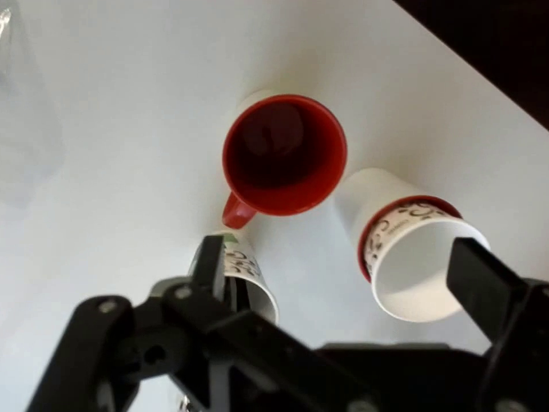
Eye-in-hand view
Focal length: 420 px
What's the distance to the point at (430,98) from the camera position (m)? 0.403 meters
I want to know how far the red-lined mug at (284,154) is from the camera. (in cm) 40.3 centimeters
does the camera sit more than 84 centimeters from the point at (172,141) Nope
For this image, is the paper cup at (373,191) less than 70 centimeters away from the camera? Yep
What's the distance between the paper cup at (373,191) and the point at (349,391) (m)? 0.294 meters
